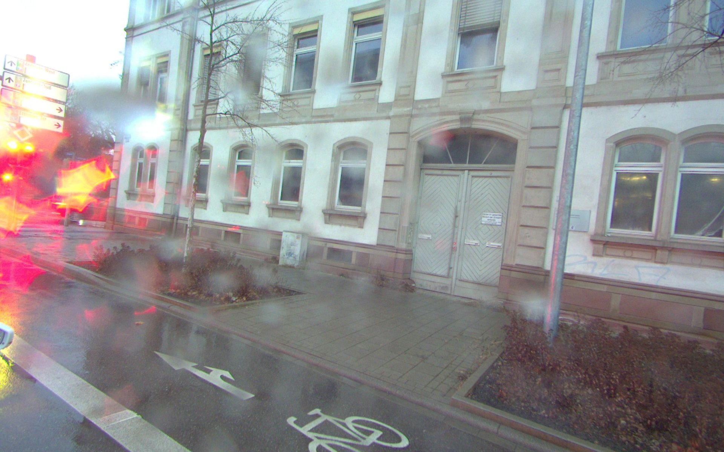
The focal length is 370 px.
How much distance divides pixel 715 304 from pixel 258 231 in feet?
38.3

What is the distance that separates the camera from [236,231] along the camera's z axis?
43.8 ft

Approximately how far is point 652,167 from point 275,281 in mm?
8039

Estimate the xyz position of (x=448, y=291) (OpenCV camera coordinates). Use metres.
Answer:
(2.19, 1.38, 9.67)

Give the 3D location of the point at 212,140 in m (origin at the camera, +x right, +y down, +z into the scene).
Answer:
(-5.79, -3.52, 14.22)

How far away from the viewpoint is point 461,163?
9570mm

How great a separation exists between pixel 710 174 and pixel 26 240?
17578mm

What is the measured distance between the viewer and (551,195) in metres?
8.02

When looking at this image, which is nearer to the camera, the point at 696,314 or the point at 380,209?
the point at 696,314

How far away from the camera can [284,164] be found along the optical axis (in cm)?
1258

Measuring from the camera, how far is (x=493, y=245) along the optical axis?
9110 mm

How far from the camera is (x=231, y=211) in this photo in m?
13.6

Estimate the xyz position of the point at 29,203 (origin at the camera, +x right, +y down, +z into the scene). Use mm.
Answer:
(-27766, -2601, 30938)

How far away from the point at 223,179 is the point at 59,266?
6822 mm

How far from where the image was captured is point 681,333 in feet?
22.5

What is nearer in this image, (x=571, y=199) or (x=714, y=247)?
(x=714, y=247)

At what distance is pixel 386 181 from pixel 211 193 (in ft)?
25.1

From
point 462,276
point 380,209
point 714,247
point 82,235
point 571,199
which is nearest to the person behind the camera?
point 714,247

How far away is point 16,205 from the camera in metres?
29.5

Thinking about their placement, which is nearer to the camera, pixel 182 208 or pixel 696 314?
pixel 696 314

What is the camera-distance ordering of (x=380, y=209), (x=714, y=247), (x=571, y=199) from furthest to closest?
(x=380, y=209) > (x=571, y=199) > (x=714, y=247)

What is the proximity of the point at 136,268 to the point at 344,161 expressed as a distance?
20.6 feet

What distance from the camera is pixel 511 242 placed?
8.49 metres
